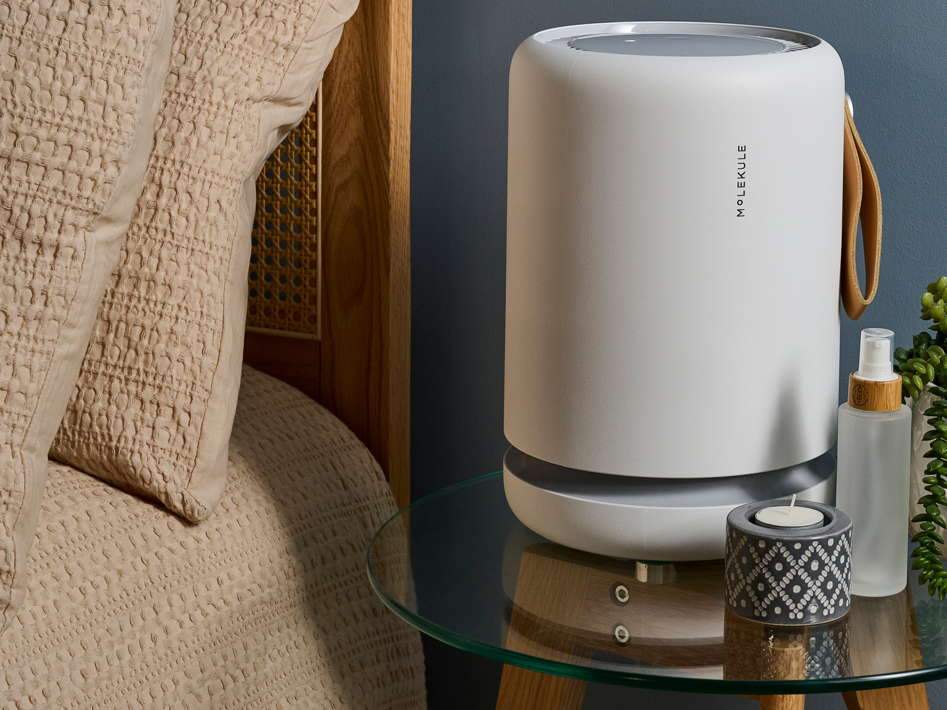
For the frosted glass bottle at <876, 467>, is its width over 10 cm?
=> No.
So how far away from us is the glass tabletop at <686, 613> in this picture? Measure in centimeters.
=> The camera is separated from the glass tabletop at <686, 613> by 90.9 cm.
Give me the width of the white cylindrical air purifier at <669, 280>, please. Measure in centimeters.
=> The width of the white cylindrical air purifier at <669, 280> is 19.3 cm.
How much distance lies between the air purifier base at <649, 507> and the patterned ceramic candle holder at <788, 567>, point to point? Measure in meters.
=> The air purifier base at <649, 507> and the patterned ceramic candle holder at <788, 567> are 0.109 m apart.
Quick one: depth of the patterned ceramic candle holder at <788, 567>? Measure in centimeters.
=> Looking through the camera, the patterned ceramic candle holder at <788, 567> is about 85.8 cm away.
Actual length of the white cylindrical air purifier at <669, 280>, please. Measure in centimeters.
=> The estimate for the length of the white cylindrical air purifier at <669, 280> is 31.8 cm.
